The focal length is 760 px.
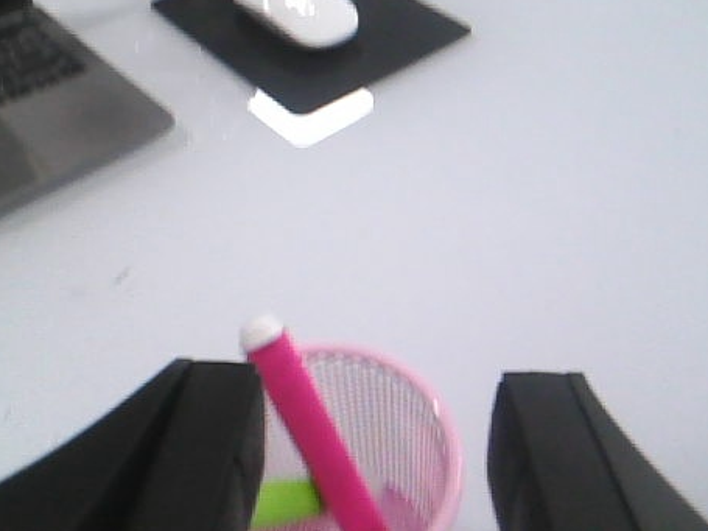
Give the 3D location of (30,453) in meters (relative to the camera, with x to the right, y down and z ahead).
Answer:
(-0.144, 0.084, 0.352)

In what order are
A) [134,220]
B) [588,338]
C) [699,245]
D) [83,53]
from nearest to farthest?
[588,338] < [699,245] < [134,220] < [83,53]

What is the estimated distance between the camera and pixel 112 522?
0.271 ft

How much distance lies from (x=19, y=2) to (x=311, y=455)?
49.1 centimetres

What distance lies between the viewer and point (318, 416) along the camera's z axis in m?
0.245

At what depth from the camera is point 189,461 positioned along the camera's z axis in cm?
9.5

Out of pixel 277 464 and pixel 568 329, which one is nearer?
pixel 277 464

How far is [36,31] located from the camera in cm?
56.6

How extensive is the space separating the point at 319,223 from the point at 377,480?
18.2cm

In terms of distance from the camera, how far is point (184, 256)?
42.5 cm

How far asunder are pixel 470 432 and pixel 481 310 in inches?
2.73

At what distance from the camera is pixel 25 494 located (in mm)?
80

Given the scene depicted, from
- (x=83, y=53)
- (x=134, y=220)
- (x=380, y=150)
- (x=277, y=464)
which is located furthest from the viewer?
(x=83, y=53)

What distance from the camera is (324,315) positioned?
1.288 feet

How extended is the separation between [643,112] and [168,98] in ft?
1.031

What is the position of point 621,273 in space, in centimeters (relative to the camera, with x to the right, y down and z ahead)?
(14.2, 0.4, 40.1)

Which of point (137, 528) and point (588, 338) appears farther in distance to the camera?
point (588, 338)

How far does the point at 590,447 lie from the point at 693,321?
0.316 meters

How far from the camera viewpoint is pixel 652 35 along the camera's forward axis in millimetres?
541

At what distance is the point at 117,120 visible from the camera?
19.38 inches

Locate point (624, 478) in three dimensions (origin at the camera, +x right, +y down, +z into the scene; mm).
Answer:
(31, 25, 88)

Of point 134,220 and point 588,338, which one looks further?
point 134,220

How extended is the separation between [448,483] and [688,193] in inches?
11.20
